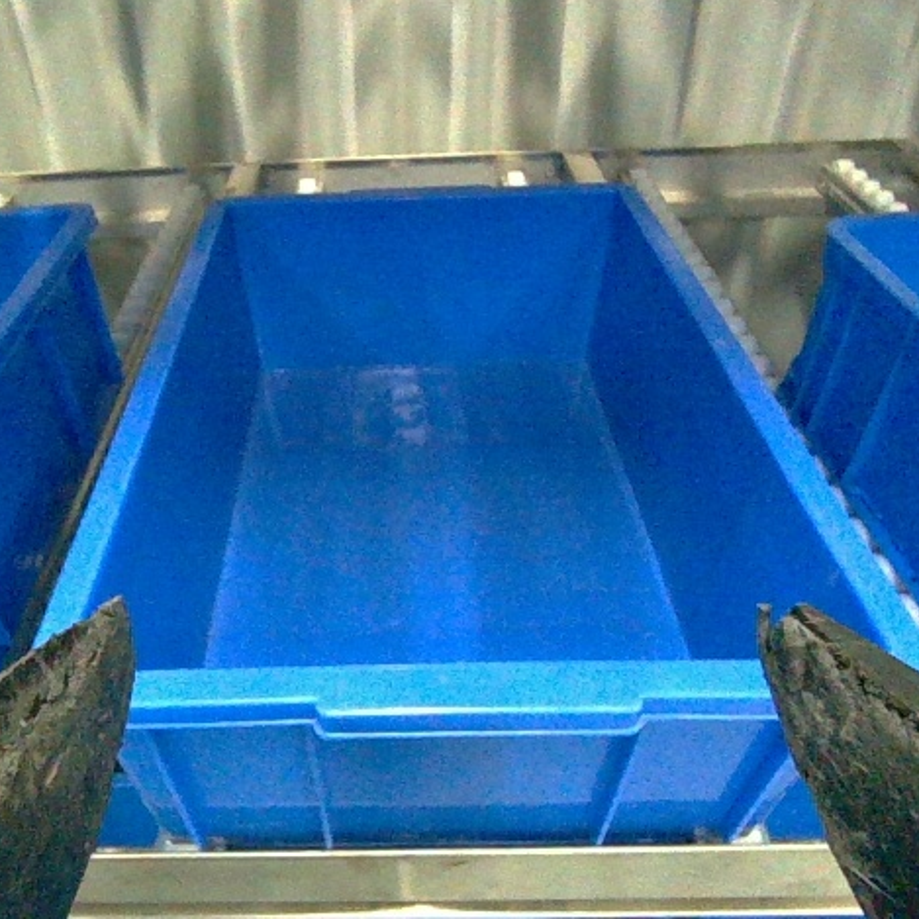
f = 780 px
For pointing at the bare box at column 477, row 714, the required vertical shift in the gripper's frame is down.
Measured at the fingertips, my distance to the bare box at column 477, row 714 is 8.3 in.
